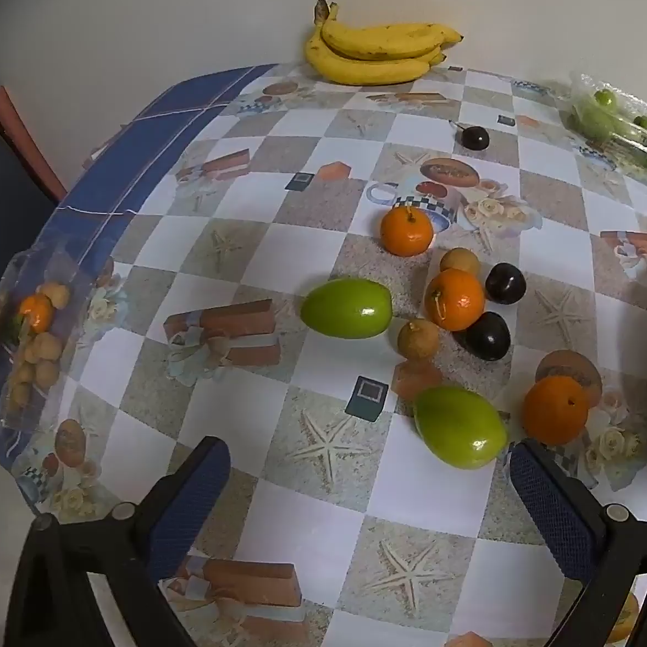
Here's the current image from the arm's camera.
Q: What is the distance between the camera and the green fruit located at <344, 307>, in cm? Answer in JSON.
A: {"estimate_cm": 19.1}
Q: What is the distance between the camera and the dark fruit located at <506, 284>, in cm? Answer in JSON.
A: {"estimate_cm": 20.2}
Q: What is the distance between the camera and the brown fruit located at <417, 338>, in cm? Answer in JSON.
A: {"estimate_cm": 19.1}
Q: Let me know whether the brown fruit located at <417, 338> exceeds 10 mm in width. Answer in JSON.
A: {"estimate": true}
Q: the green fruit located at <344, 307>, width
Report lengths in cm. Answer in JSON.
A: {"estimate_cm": 3.5}
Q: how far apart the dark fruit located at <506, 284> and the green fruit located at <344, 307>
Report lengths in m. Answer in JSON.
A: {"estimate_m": 0.104}
